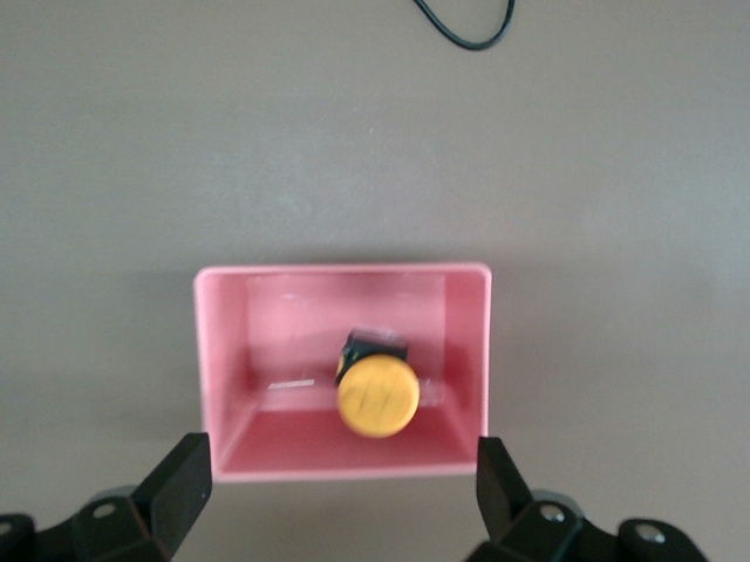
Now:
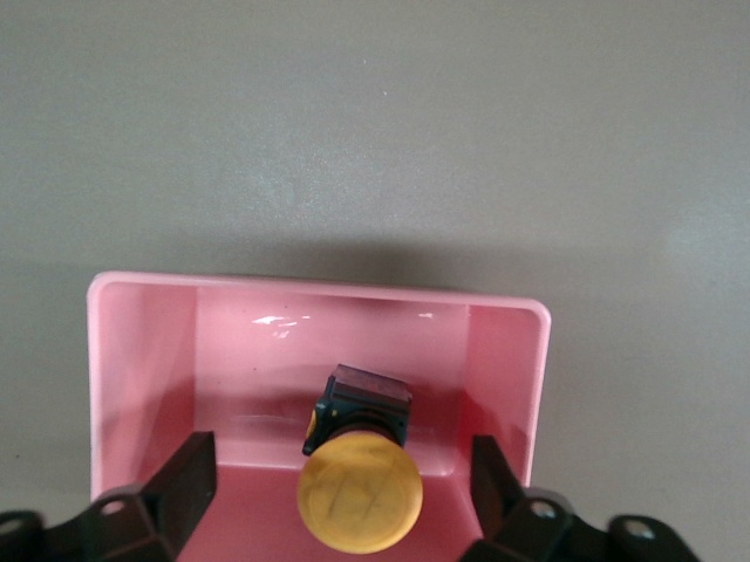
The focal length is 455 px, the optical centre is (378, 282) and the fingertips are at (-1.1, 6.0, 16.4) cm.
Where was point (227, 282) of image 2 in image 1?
[277, 269]
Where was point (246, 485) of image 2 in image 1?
[294, 421]
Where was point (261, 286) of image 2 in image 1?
[299, 269]
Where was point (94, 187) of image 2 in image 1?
[167, 214]
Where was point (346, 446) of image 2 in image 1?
[367, 363]
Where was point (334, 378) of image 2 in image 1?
[353, 333]
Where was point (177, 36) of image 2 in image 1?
[219, 102]
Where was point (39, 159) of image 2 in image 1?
[127, 197]
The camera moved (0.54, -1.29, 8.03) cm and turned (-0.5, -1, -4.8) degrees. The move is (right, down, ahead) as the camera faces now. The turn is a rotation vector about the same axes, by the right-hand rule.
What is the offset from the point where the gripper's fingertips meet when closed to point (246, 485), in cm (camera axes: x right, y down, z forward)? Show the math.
Same point in image 1: (294, 421)
Lens distortion: small
Corrected for the turn = (294, 421) rotated by (0.5, 1, 4.8) degrees = (291, 409)
Shift in y = 409 - 485 = -76 px
Pixels from centre = 409 - 282 = 127 px
Depth = (focal length * move down - pixels from centre * move ahead) / shift = (455 * (-1.29) - 127 * 8.03) / (-76) = (-586.95 - 1019.81) / (-76) = -1606.76 / (-76) = 21.1 cm
Right of the camera = (x - centre x) * depth / focal length = (246 - 378) * 21.1 / 455 = -6.1 cm
Down from the camera = (y - centre y) * depth / focal length = (485 - 282) * 21.1 / 455 = 9.4 cm
Offset = (right, down, depth) - fingertips = (-6.1, 9.4, 21.1) - (-1.1, 6.0, 16.4) = (-5.0, 3.4, 4.7) cm
If I closed now, would that point be between the fingertips? no
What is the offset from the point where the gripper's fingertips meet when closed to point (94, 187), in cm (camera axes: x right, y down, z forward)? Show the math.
Same point in image 1: (167, 214)
Lens distortion: small
Corrected for the turn = (167, 214) rotated by (0.5, 1, 4.8) degrees = (183, 193)
Shift in x = 183 - 94 = 89 px
Pixels from centre = 183 - 378 = -195 px
Depth = (focal length * move right - pixels from centre * move ahead) / shift = (455 * 0.54 - (-195) * 8.03) / 89 = (245.7 - (-1565.85)) / 89 = 1811.55 / 89 = 20.4 cm
Right of the camera: about -12.9 cm
Down from the camera: about -4.3 cm
Offset = (right, down, depth) - fingertips = (-12.9, -4.3, 20.4) - (-1.1, 6.0, 16.4) = (-11.8, -10.3, 4.0) cm
If I closed now, would that point be between the fingertips? no
